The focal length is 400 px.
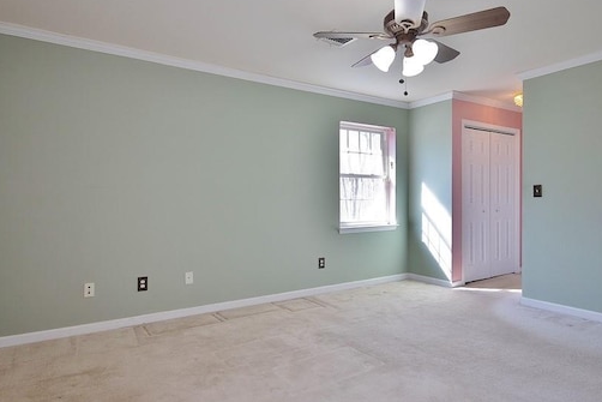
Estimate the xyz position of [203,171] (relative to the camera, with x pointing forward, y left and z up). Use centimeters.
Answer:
(386, 92, 29)

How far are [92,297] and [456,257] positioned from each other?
12.8ft

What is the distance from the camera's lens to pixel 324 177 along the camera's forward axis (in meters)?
4.61

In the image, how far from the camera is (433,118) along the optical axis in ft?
16.6

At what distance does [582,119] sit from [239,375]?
12.0 ft

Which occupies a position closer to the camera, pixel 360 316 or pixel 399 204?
pixel 360 316

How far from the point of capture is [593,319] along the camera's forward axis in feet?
11.3

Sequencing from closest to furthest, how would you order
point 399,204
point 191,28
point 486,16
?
point 486,16
point 191,28
point 399,204

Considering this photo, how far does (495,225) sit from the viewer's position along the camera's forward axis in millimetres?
5315

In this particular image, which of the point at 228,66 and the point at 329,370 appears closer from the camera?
the point at 329,370

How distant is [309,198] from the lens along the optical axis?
4.50m

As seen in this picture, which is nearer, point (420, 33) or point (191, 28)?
point (420, 33)

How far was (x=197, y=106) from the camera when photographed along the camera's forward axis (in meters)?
3.83

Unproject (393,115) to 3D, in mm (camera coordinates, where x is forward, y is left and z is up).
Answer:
(5243, -1233, 1125)

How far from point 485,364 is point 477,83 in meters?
3.05

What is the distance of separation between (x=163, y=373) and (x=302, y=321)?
1.35m

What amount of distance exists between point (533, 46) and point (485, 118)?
1.94 m

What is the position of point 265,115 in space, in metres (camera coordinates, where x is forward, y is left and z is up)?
(4.22, 0.36, 0.89)

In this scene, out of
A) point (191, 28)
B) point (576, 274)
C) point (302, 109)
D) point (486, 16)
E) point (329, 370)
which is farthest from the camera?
point (302, 109)

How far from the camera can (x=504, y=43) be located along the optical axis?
10.5ft

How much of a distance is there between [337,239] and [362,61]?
96.9 inches

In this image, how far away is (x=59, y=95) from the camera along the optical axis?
10.7 ft

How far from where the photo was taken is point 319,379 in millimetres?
2424
